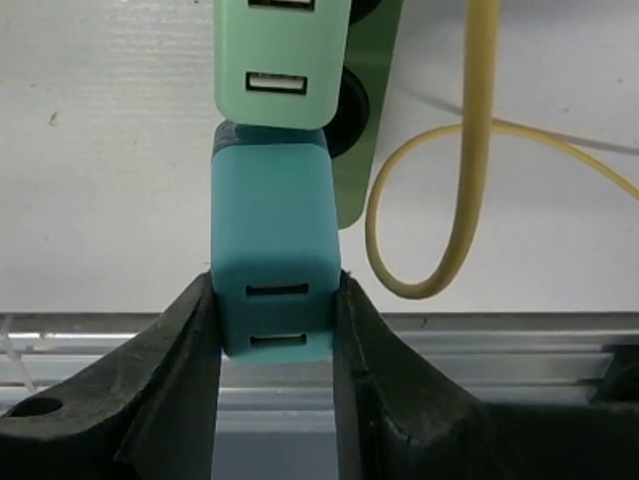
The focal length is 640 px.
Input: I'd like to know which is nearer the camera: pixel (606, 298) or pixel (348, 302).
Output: pixel (348, 302)
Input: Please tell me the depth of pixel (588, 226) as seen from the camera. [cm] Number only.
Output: 26.1
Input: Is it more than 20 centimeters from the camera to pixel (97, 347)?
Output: Yes.
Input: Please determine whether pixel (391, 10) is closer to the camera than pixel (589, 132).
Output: Yes.
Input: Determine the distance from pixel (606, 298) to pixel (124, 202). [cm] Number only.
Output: 21.7
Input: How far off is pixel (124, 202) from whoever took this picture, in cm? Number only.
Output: 25.0
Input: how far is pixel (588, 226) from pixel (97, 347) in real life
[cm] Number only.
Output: 23.5
